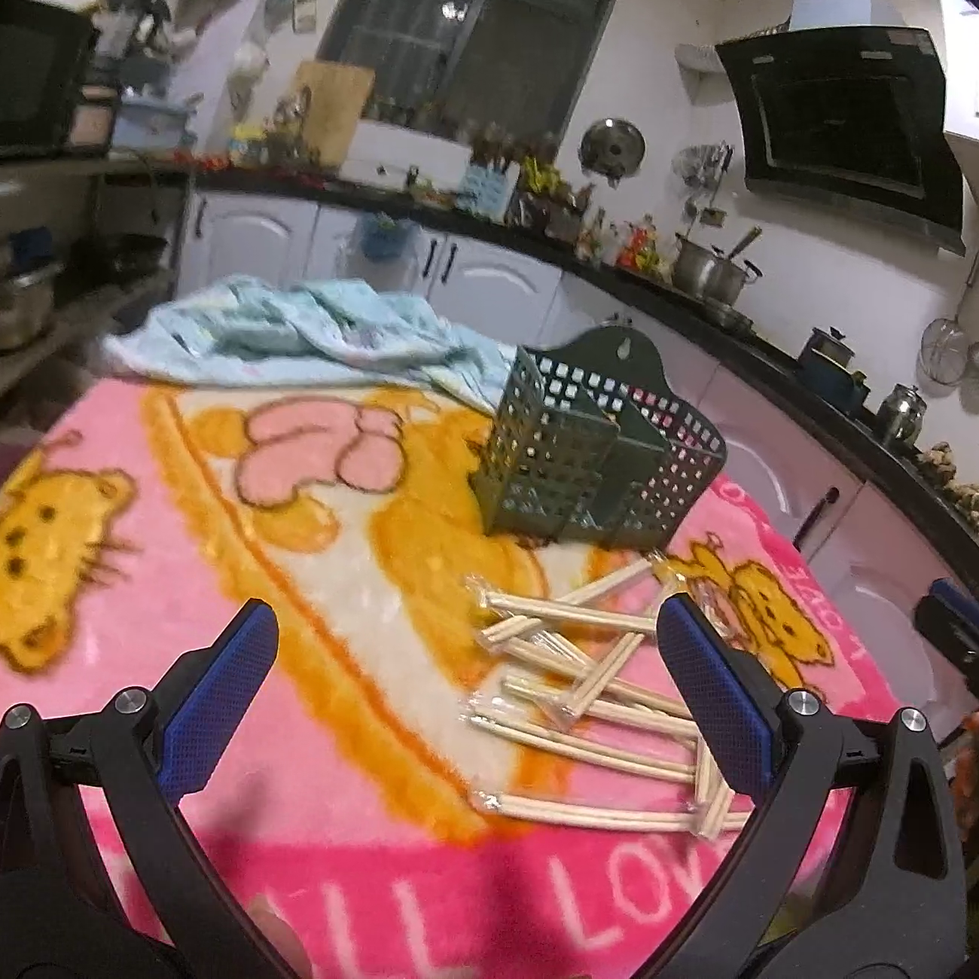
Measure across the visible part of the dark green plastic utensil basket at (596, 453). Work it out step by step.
True size: about 17.4 cm
Edges: (589, 541), (615, 325)
Size in pixels = sqrt((615 - 589)^2 + (541 - 325)^2) = 218 px
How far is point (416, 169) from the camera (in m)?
1.611
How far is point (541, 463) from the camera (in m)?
0.313
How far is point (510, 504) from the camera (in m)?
0.332
